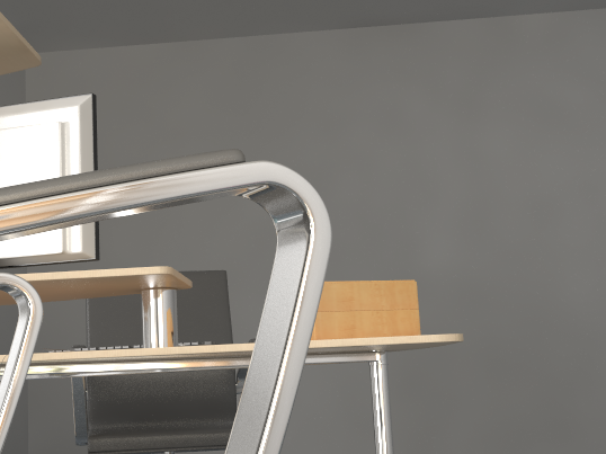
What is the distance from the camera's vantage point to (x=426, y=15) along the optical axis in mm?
6631

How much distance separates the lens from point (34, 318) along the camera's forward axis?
1.03 meters

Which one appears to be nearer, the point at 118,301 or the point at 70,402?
the point at 118,301

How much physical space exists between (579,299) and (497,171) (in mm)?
951

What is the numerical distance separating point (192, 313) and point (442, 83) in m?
3.80

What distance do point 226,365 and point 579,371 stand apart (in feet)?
15.3

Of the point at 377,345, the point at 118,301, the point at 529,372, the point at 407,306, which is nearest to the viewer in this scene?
the point at 377,345

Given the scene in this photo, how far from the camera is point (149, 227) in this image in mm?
6612

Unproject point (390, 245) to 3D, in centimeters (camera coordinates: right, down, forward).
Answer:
(56, 12, 655)

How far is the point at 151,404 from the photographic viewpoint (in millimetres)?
3217

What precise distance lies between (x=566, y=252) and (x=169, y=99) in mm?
2780

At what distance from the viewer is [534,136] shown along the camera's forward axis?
21.7 ft

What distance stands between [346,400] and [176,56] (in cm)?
257

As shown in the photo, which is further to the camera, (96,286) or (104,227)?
(104,227)

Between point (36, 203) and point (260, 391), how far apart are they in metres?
0.17

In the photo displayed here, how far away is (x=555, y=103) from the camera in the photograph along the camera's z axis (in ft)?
21.8

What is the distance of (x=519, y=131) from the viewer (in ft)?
21.8

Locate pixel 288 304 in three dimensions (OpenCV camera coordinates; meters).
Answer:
(-0.01, 0.04, 0.58)

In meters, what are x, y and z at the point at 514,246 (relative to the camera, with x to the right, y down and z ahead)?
(1.34, 0.12, 6.52)

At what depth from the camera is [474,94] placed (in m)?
6.68

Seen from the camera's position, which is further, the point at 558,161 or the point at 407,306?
the point at 558,161

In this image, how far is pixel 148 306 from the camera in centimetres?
221

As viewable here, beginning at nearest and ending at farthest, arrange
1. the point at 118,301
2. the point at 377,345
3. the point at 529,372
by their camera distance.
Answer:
the point at 377,345 → the point at 118,301 → the point at 529,372
